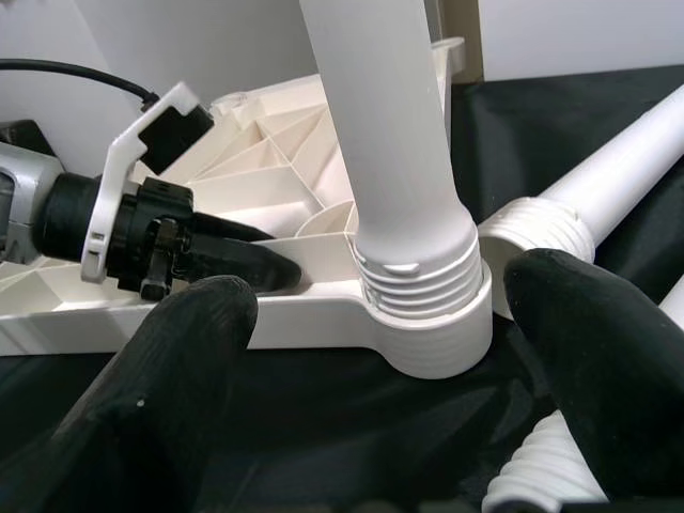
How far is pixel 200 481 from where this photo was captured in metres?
0.071

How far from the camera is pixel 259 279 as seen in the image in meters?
0.239

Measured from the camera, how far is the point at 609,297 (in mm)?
71

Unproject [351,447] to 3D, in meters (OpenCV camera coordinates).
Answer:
(0.003, 0.082, 0.179)

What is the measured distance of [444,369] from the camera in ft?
0.608

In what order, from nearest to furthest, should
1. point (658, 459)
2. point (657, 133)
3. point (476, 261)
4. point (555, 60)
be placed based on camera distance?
point (658, 459) < point (476, 261) < point (657, 133) < point (555, 60)

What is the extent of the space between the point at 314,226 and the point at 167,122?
10.1 centimetres

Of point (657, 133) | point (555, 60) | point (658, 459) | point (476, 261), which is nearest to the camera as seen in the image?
point (658, 459)

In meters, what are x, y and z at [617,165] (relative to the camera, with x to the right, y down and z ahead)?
(0.146, -0.045, 0.228)

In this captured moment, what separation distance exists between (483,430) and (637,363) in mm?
123

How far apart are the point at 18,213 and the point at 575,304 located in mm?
227

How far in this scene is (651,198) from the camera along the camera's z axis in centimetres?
25.0

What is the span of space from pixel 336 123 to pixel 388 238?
0.046 meters

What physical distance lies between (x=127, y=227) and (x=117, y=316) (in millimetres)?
57

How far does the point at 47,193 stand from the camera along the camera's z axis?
0.204 meters

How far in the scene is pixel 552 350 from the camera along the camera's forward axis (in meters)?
0.079

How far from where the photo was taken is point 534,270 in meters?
0.088

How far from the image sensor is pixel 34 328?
26.5 cm

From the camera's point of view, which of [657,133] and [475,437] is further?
[657,133]

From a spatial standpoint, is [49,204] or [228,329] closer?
[228,329]

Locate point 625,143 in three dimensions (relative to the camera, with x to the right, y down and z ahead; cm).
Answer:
(15.9, -6.0, 24.1)

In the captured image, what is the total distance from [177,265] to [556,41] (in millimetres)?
426
